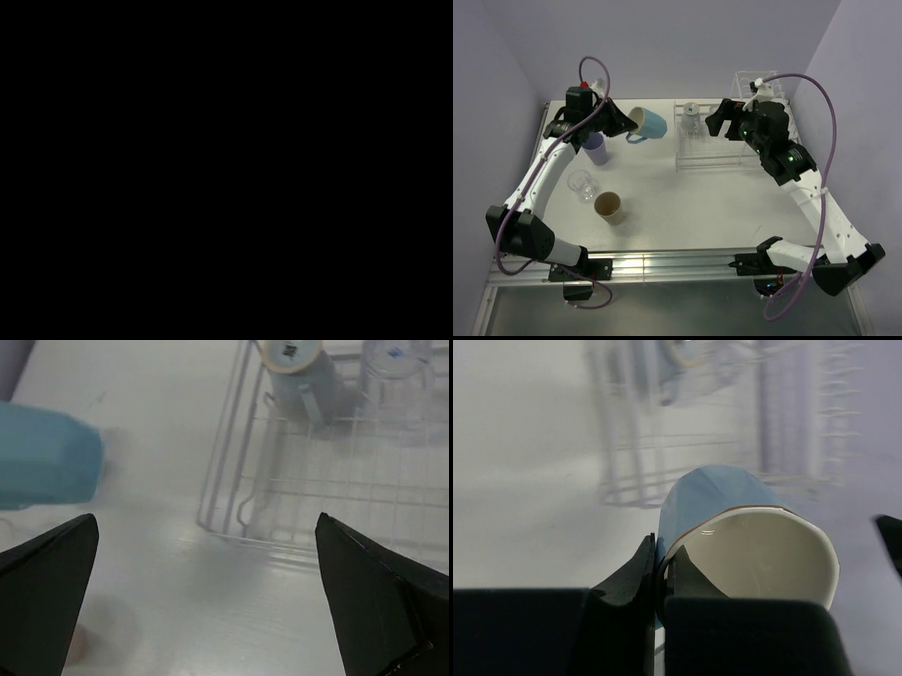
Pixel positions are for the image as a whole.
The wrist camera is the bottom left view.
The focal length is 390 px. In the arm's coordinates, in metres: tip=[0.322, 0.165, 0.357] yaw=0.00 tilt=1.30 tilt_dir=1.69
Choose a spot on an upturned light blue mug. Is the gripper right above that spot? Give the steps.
Upturned light blue mug: at (297, 364)
Going straight down, the gripper lands at: (335, 601)
Gap right in the picture ≈ 0.006 m (measured in the arm's xy plane; from this camera angle, the point appears left of the landing spot)
Gap up in the picture ≈ 0.229 m
Picture right, in the arm's axes = (cos(yaw), sin(yaw)) = (cos(0.00), sin(0.00)) = (1.000, 0.000)
Picture up, in the arm's axes = (-sin(yaw), cos(yaw)) = (0.000, 1.000)
Move = gap right × picture right + gap up × picture up = 0.006 × (1.000, 0.000) + 0.229 × (0.000, 1.000) = (0.006, 0.229) m
Target = tip + move = (0.322, 0.165) + (0.006, 0.229) = (0.328, 0.394) m
Length of the move = √(0.006² + 0.229²) = 0.229 m
Lined up (within 0.02 m)? 0.229 ≥ 0.02, so no
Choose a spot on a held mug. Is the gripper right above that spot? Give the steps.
Held mug: at (15, 465)
Going straight down, the gripper lands at: (335, 601)
Gap right in the picture ≈ -0.171 m
Gap up in the picture ≈ 0.072 m
Picture right, in the arm's axes = (cos(yaw), sin(yaw)) = (cos(0.00), sin(0.00)) = (1.000, 0.000)
Picture up, in the arm's axes = (-sin(yaw), cos(yaw)) = (0.000, 1.000)
Move = gap right × picture right + gap up × picture up = -0.171 × (1.000, 0.000) + 0.072 × (0.000, 1.000) = (-0.171, 0.072) m
Target = tip + move = (0.322, 0.165) + (-0.171, 0.072) = (0.151, 0.237) m
Length of the move = √((-0.171)² + 0.072²) = 0.186 m
Lined up (within 0.02 m)? 0.186 ≥ 0.02, so no
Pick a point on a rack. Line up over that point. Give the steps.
Rack: at (240, 455)
Going straight down, the gripper lands at: (335, 601)
Gap right in the picture ≈ -0.110 m
Gap up in the picture ≈ 0.203 m
Picture right, in the arm's axes = (cos(yaw), sin(yaw)) = (cos(0.00), sin(0.00)) = (1.000, 0.000)
Picture up, in the arm's axes = (-sin(yaw), cos(yaw)) = (0.000, 1.000)
Move = gap right × picture right + gap up × picture up = -0.110 × (1.000, 0.000) + 0.203 × (0.000, 1.000) = (-0.110, 0.203) m
Target = tip + move = (0.322, 0.165) + (-0.110, 0.203) = (0.212, 0.368) m
Length of the move = √((-0.110)² + 0.203²) = 0.231 m
Lined up before the move (within 0.02 m)? 0.231 ≥ 0.02, so no
